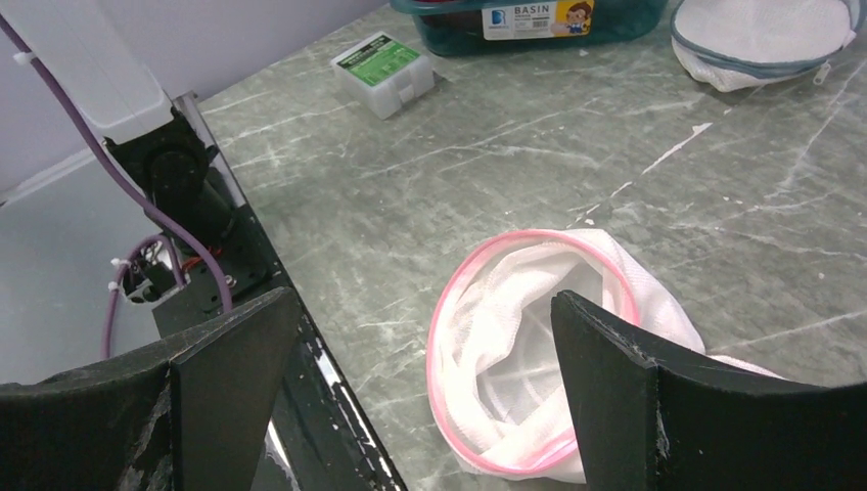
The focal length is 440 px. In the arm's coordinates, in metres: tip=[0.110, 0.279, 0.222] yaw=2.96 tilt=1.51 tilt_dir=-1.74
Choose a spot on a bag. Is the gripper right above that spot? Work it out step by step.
Bag: at (532, 348)
Spot straight below the gripper: (486, 423)
Error right in the picture ≈ 0.033 m
Error up in the picture ≈ 0.067 m
Picture right, in the arm's axes = (cos(yaw), sin(yaw)) = (cos(2.96), sin(2.96)) = (-0.984, 0.181)
Picture up, in the arm's axes = (-sin(yaw), cos(yaw)) = (-0.181, -0.984)
Move = error right × picture right + error up × picture up = 0.033 × (-0.984, 0.181) + 0.067 × (-0.181, -0.984) = (-0.045, -0.060) m
Target = tip + move = (0.110, 0.279) + (-0.045, -0.060) = (0.065, 0.219) m
Length of the move = √((-0.045)² + (-0.060)²) = 0.075 m
Lined up (within 0.02 m)? 0.075 ≥ 0.02, so no
